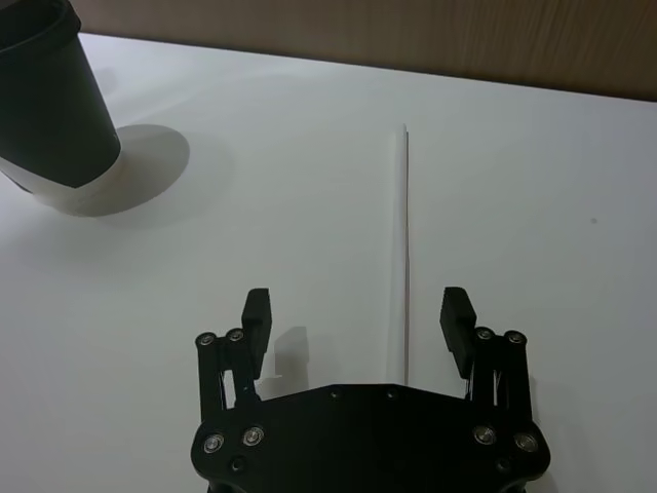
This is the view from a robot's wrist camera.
Depth estimate for the straw located at column 406, row 248, please. (Unit: inches)
=> about 8.9 inches
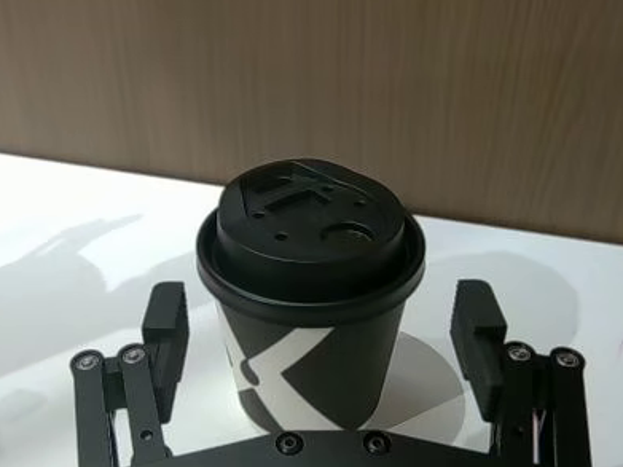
Depth estimate for the cup located at column 309, row 297, please. (Unit: inches)
=> about 8.6 inches
